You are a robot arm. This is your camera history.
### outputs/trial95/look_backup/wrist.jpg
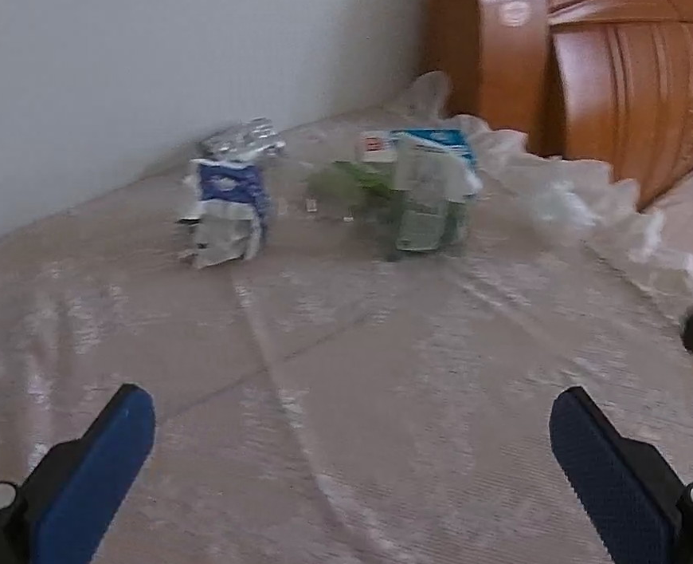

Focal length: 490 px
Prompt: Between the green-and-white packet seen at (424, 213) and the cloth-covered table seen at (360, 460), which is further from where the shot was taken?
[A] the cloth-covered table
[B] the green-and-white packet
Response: [B]

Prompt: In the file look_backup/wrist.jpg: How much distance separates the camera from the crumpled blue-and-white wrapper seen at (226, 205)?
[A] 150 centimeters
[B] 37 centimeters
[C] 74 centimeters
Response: [B]

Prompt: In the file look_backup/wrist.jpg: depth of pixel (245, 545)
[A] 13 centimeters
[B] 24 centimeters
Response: [B]

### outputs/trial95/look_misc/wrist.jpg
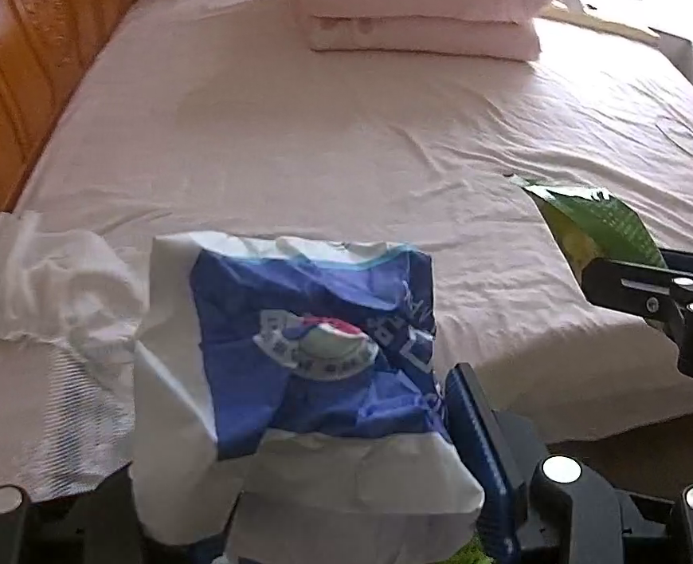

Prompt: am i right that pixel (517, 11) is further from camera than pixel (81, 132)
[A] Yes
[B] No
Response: [A]

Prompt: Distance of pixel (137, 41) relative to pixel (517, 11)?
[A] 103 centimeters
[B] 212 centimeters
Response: [A]

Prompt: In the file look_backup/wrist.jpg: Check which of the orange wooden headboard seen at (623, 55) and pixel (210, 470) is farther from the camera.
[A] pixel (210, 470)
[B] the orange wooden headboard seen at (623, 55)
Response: [B]

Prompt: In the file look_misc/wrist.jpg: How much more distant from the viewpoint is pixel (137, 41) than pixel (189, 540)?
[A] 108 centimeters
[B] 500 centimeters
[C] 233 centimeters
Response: [A]

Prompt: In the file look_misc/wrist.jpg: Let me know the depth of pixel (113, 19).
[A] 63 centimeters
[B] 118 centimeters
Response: [B]

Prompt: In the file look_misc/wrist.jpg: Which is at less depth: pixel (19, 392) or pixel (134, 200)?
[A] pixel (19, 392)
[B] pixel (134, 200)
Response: [A]

